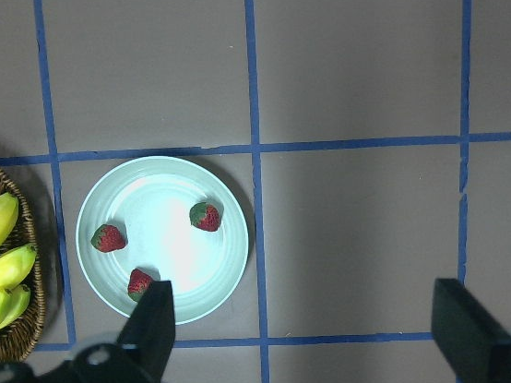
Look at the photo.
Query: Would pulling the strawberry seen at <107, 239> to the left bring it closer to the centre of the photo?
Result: No
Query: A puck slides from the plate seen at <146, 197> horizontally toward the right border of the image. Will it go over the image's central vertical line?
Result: Yes
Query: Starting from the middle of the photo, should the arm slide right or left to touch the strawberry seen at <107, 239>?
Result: Left
